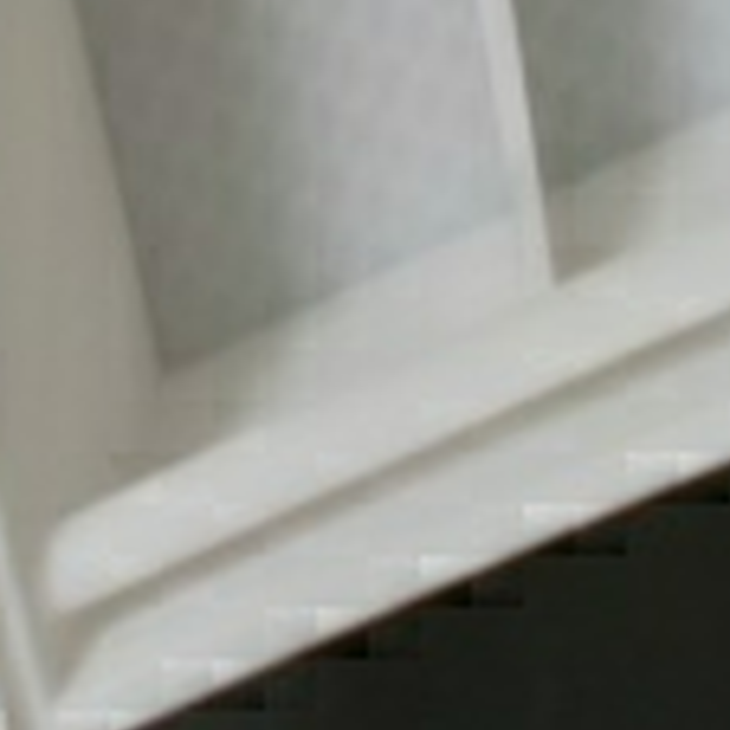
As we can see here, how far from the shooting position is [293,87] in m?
0.16

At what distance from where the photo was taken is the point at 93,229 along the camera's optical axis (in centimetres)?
15.6

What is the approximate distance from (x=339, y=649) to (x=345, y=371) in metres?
0.04

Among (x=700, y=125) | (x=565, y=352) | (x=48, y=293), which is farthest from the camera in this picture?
(x=700, y=125)

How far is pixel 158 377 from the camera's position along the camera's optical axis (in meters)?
0.17

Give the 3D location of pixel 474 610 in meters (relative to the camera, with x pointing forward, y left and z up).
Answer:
(0.184, -0.020, -0.025)

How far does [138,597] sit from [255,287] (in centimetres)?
4.9

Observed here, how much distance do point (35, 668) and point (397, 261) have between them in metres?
0.07

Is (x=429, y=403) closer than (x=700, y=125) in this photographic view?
Yes

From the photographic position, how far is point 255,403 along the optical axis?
16.1cm

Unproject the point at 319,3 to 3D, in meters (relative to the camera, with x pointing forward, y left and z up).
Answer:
(0.160, 0.007, 0.032)

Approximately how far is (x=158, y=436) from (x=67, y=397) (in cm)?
2.6

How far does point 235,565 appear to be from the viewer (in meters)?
0.12

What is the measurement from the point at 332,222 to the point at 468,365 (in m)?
0.06

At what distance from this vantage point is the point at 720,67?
6.24 inches

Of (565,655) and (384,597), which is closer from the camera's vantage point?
(384,597)

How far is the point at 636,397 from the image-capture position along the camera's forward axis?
0.12 meters

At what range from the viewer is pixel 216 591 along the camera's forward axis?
0.406 feet

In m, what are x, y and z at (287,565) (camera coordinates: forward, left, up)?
(0.121, 0.009, -0.013)

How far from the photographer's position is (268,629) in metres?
0.12

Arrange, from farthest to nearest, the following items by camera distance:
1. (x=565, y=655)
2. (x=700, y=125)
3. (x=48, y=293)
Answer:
1. (x=565, y=655)
2. (x=700, y=125)
3. (x=48, y=293)

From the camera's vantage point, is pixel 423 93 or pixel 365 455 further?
pixel 423 93

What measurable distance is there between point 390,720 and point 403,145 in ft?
0.20
